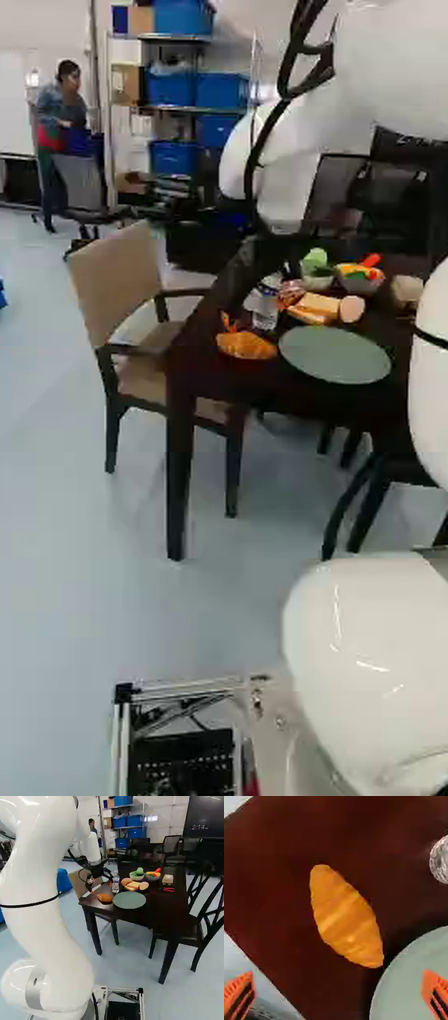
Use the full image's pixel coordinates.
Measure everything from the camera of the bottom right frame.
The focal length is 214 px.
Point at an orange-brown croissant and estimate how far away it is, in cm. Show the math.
Pixel: (346, 917)
Endpoints: (327, 865), (360, 965)
Size in pixels = sqrt((360 - 327)**2 + (965 - 865)**2) = 105 px
Real size ~ 12.6 cm
Depth = focal length * real size / size in pixels = 214 * 12.6 / 105 = 25.7 cm
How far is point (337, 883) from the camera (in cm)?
24.3
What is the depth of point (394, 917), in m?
0.29
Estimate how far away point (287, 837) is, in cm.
25.8
